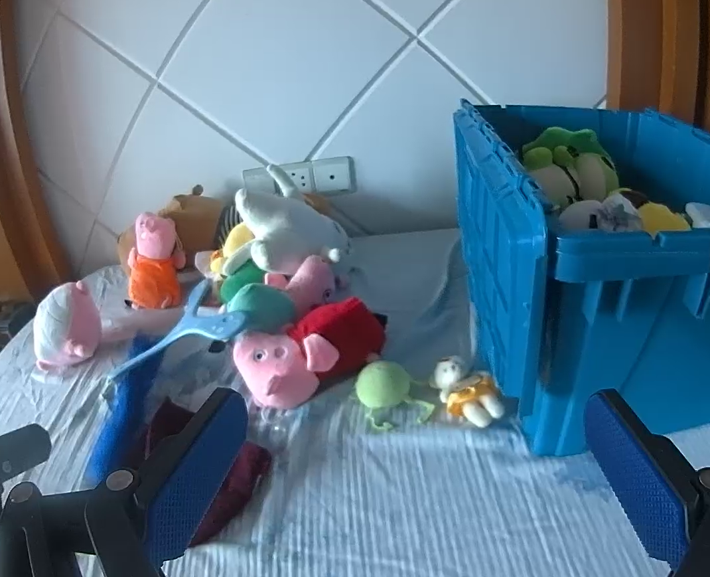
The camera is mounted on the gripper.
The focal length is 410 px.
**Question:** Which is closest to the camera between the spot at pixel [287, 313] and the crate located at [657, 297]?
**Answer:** the crate located at [657, 297]

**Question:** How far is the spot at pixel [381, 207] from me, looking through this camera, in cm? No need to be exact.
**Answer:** 94 cm

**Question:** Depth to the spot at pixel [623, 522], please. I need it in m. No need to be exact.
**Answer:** 0.30 m

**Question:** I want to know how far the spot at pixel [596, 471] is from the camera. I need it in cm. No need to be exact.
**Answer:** 36 cm

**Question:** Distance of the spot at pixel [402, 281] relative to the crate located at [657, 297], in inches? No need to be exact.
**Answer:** 20 in

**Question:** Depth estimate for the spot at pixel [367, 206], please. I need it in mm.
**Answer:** 935 mm

